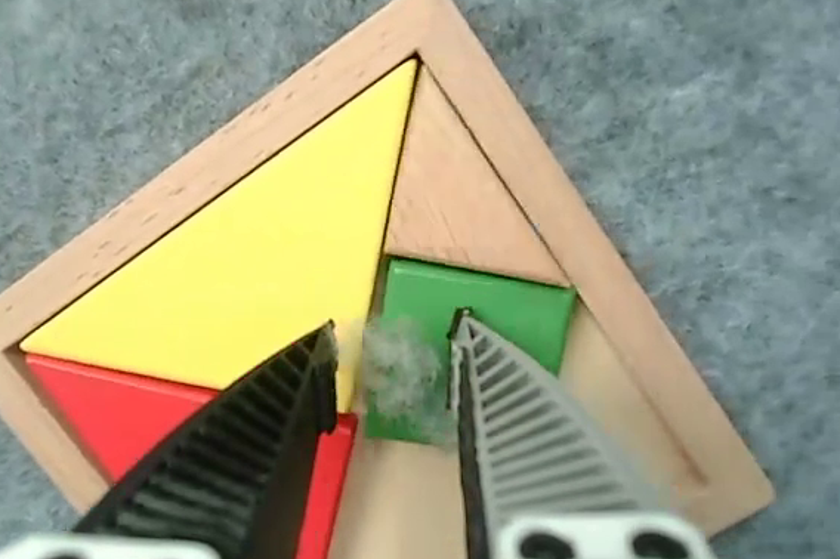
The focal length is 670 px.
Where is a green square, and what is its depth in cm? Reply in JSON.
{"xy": [530, 314], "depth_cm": 12.5}
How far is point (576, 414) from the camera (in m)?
0.10
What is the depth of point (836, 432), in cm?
13.5
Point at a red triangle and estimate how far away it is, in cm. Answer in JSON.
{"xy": [123, 413], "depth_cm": 13.5}
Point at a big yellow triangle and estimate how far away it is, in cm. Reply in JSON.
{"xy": [277, 258], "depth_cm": 12.7}
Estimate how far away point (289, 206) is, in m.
0.12
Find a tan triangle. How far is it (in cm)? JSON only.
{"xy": [454, 213], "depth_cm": 12.3}
